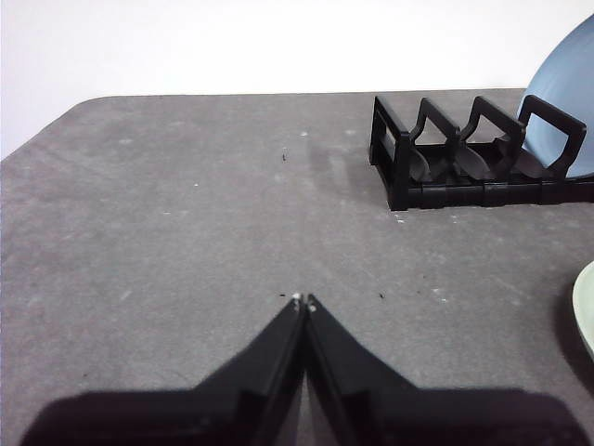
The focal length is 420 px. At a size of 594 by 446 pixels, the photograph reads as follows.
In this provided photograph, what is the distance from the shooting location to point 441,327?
0.928 feet

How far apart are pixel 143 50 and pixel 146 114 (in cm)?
13.4

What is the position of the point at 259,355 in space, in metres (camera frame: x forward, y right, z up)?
(0.092, -0.010, -0.029)

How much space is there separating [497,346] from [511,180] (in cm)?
20.3

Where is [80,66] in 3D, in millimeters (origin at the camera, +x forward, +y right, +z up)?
(716, -378, 266)

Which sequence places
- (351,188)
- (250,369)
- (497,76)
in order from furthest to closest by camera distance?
1. (497,76)
2. (351,188)
3. (250,369)

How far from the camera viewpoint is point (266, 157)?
20.34 inches

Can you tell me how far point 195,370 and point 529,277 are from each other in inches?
9.94

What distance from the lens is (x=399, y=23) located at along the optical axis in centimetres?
70.7

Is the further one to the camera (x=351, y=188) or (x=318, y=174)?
(x=318, y=174)

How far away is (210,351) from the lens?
0.266 m

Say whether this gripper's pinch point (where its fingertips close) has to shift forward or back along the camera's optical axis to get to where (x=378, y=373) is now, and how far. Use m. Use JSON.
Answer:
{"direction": "back", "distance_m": 0.049}

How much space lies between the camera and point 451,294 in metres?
0.310

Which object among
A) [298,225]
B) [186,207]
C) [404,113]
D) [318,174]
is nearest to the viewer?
[298,225]

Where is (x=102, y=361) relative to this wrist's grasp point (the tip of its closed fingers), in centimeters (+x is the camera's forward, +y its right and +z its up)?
(12.8, -12.4, -5.8)

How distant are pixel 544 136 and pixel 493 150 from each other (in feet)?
0.173

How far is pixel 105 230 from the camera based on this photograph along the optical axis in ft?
1.252

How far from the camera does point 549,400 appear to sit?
0.057 m

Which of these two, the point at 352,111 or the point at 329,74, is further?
the point at 329,74

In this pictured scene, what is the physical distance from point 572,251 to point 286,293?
0.788ft

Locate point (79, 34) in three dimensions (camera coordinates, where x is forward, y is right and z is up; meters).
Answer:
(0.690, -0.366, 0.308)

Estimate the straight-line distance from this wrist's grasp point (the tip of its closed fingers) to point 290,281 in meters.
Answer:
0.190

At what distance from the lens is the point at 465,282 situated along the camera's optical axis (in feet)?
1.049

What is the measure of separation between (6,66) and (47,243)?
52.4 centimetres

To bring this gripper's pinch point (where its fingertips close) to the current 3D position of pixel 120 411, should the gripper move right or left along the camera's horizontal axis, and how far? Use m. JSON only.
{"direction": "left", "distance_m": 0.023}

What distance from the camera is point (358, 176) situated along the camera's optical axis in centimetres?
47.2

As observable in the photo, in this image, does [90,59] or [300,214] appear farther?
[90,59]
